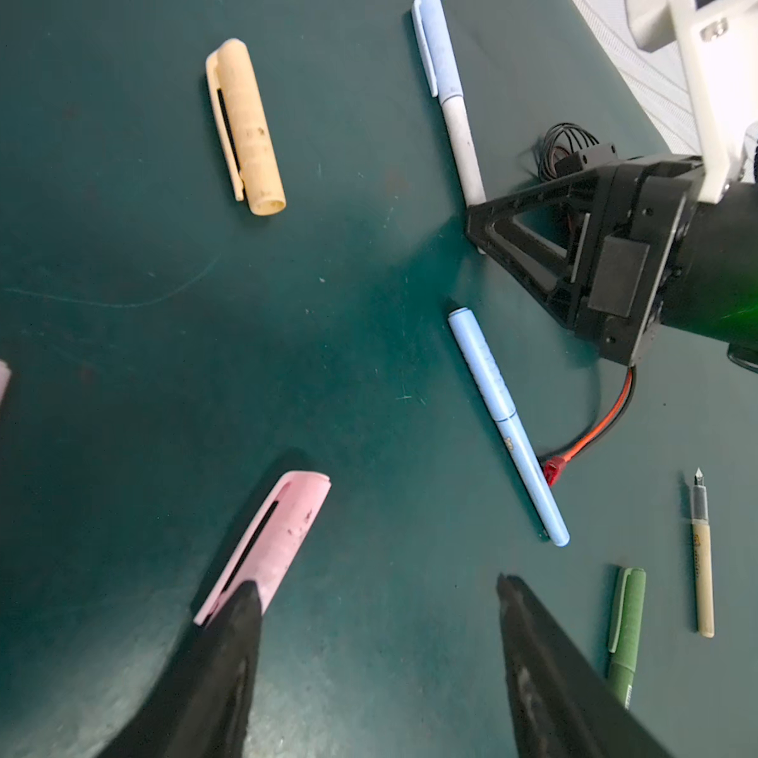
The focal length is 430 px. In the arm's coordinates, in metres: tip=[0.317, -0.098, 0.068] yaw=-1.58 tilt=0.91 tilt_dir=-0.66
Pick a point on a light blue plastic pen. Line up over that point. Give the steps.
Light blue plastic pen: pixel (467, 333)
Going straight down, the gripper lands at: (274, 568)
Gap right in the picture ≈ 0.097 m
Gap up in the picture ≈ 0.088 m
Picture right, in the arm's axes = (cos(yaw), sin(yaw)) = (cos(-1.58), sin(-1.58)) = (-0.009, -1.000)
Picture up, in the arm's axes = (-sin(yaw), cos(yaw)) = (1.000, -0.009)
Move = gap right × picture right + gap up × picture up = 0.097 × (-0.009, -1.000) + 0.088 × (1.000, -0.009) = (0.087, -0.098) m
New position = tip + move = (0.317, -0.098) + (0.087, -0.098) = (0.404, -0.196) m
Length of the move = √(0.087² + (-0.098)²) = 0.131 m
Lined up to begin with (within 0.02 m)? 0.131 ≥ 0.02, so no
